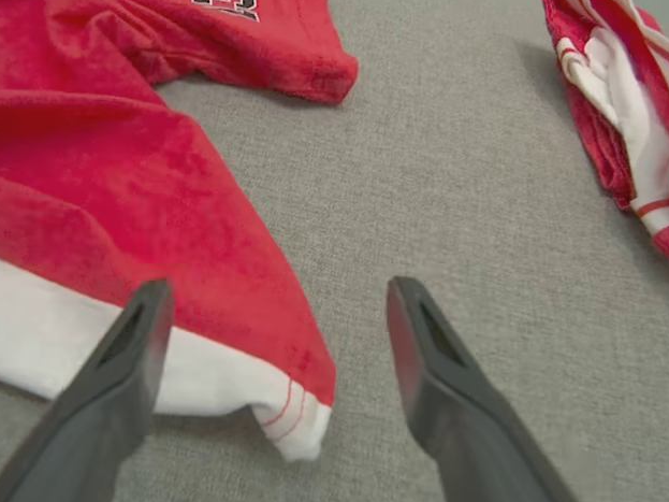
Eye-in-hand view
Question: How far from the camera would you say point (x=658, y=134) is? [cm]
Answer: around 23.1 centimetres

Question: Along the viewing direction, how far away is point (x=660, y=414)? [cm]
Answer: around 18.7 centimetres

Question: Straight-line distance, point (x=310, y=128) to point (x=381, y=49)? [cm]
Answer: around 8.5 centimetres

Question: depth of point (x=381, y=49)
[cm]
Answer: around 28.1 centimetres

Question: Could you estimate how far point (x=310, y=128) is from the camera? [cm]
Answer: around 22.4 centimetres

